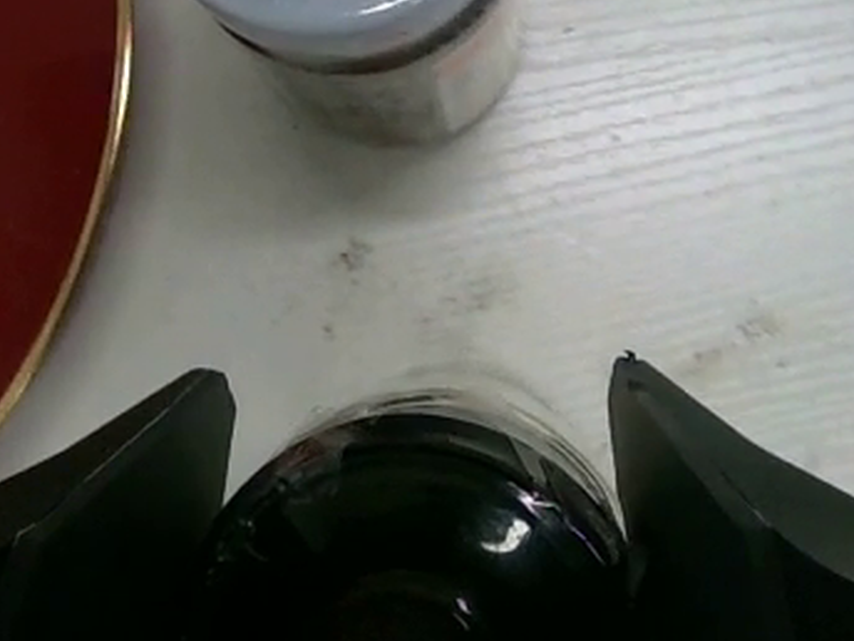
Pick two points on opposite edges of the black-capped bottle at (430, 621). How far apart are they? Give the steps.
Physical size ≈ 4.8 cm
Edges: (192, 621), (634, 621)
Size in the image = 634 - 192 = 442 px
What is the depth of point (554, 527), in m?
0.104
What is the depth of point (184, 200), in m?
0.238
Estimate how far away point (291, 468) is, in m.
0.110
